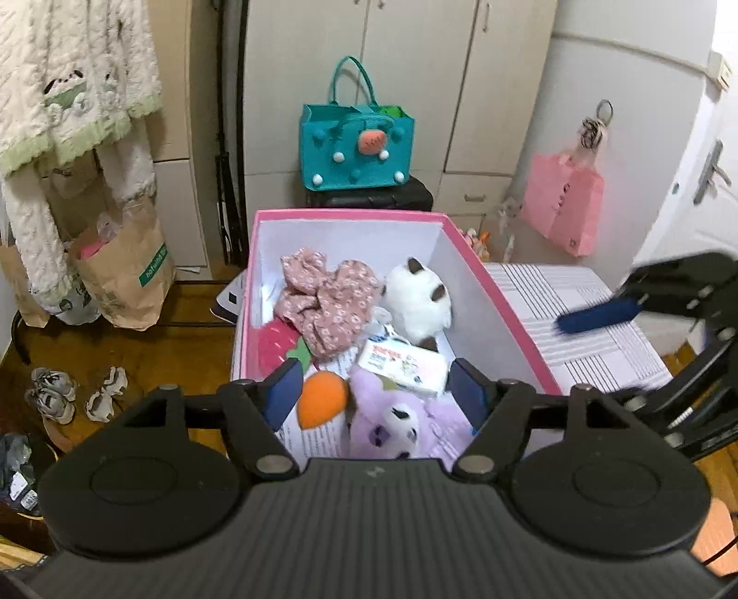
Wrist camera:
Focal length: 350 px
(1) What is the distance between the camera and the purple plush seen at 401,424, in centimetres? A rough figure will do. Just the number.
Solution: 22
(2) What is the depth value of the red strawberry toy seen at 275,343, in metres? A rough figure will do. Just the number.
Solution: 0.28
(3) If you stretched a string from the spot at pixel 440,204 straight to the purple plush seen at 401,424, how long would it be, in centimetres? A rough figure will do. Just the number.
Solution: 112
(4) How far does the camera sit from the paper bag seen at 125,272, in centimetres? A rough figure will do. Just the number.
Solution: 75
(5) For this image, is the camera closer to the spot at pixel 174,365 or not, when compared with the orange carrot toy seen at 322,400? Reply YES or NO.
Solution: NO
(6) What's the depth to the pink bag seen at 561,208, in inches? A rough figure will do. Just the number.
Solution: 37
